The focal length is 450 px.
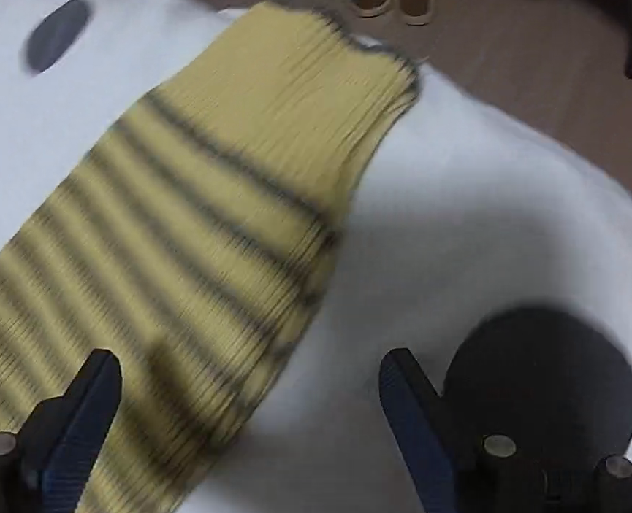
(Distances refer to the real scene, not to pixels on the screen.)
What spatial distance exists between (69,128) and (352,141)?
0.494 ft

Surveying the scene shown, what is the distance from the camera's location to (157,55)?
0.203m

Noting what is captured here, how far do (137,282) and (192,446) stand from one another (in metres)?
0.061

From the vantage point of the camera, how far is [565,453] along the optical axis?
0.371ft

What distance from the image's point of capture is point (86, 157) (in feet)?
0.563

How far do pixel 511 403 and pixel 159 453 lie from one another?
114 mm

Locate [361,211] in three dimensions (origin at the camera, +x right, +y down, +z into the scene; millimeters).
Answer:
(16, -15, 157)

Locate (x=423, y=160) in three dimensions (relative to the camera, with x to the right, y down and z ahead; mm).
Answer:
(40, -34, 158)

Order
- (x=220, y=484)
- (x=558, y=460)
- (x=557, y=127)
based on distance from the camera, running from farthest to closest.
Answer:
(x=557, y=127) → (x=220, y=484) → (x=558, y=460)

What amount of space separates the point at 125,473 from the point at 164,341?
51 mm

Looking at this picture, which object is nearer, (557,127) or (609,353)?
(609,353)

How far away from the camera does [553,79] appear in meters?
0.732

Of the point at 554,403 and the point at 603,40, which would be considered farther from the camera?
the point at 603,40

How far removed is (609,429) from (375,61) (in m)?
0.155

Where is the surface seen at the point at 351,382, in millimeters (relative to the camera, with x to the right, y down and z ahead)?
(12, 40, 141)

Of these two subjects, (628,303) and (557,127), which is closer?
(628,303)

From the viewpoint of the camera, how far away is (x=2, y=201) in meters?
0.202

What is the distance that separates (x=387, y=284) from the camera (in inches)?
5.83

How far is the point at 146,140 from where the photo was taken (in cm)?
16.7

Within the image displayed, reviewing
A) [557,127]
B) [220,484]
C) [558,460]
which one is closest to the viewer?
[558,460]

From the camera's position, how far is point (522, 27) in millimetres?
780

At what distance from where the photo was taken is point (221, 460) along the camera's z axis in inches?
5.57

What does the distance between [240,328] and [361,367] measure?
0.133 feet
